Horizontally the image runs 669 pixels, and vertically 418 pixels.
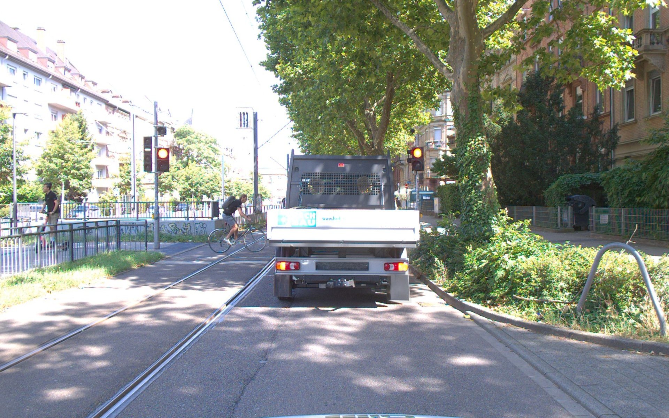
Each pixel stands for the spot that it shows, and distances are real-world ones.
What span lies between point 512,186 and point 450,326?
22.2 meters

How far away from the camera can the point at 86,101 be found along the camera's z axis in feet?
243

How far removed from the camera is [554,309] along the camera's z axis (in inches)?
276

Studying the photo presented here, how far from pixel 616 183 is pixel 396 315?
46.4ft

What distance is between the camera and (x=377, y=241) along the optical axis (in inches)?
303

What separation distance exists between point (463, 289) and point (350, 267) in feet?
6.46

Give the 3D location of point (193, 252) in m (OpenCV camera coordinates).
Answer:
(-4.49, 1.37, 17.26)

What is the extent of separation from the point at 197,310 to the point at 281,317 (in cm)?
129

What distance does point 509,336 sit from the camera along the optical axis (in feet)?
20.8

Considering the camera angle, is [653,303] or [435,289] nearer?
[653,303]

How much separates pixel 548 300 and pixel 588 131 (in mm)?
22802

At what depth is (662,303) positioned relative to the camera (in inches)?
235

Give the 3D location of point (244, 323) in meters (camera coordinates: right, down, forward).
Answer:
(-1.21, 1.43, 7.18)

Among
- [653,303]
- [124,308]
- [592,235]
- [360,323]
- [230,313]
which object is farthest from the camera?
[592,235]

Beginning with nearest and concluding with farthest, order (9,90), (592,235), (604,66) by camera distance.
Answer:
(604,66), (592,235), (9,90)

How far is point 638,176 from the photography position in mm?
16386

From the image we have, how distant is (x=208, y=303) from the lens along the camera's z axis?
8.50m

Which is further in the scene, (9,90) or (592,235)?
(9,90)

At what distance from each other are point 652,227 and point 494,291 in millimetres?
12962

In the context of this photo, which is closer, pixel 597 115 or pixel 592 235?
pixel 592 235

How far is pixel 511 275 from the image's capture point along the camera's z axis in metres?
7.84

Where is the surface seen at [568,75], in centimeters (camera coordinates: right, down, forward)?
(561, -305, 1381)

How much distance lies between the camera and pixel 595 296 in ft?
22.6
